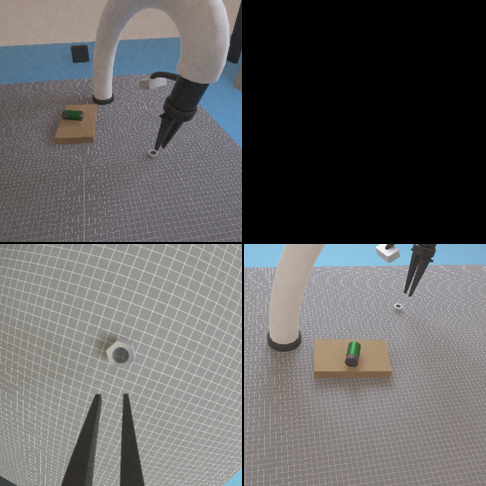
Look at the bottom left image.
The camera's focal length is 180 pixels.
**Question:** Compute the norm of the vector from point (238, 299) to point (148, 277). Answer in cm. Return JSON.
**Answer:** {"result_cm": 9.7}

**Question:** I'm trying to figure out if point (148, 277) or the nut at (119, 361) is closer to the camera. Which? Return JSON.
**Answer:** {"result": "point (148, 277)"}

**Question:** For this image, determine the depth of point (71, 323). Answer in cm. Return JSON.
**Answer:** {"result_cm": 18.7}

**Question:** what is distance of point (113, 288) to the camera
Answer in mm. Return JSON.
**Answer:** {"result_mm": 169}

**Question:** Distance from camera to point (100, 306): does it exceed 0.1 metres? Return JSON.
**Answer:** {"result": true}

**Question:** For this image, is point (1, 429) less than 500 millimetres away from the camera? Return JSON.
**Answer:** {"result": true}

